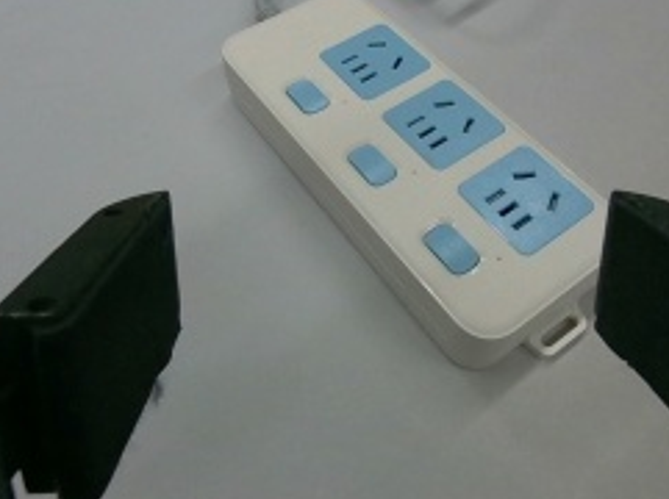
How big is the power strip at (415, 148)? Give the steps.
True span ~ 17.4 cm
Edges: (298, 7), (575, 340)
Apparent span = sqrt((575 - 298)**2 + (340 - 7)**2) = 433 px
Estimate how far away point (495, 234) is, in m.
0.196
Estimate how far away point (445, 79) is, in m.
0.238
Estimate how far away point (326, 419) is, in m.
0.190
